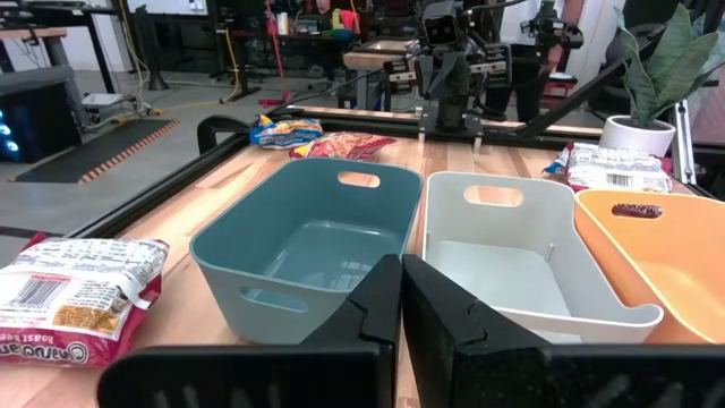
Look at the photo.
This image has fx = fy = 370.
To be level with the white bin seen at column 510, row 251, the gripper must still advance twenty-six centimetres.
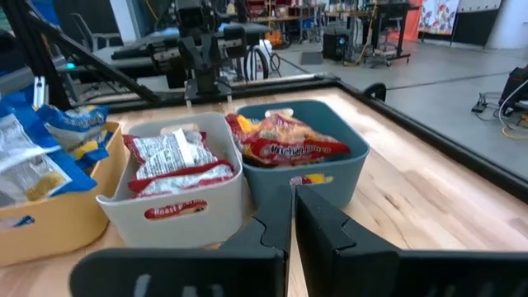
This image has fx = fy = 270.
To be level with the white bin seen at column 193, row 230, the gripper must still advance fifteen centimetres.
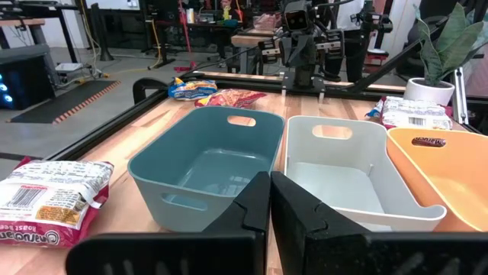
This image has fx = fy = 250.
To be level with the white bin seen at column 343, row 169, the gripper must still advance twenty-six centimetres.
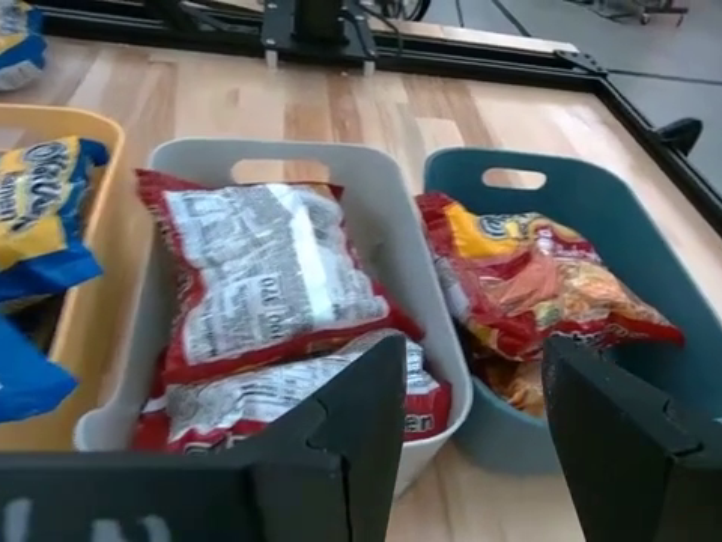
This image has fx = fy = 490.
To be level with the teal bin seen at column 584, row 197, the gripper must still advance twenty-seven centimetres.
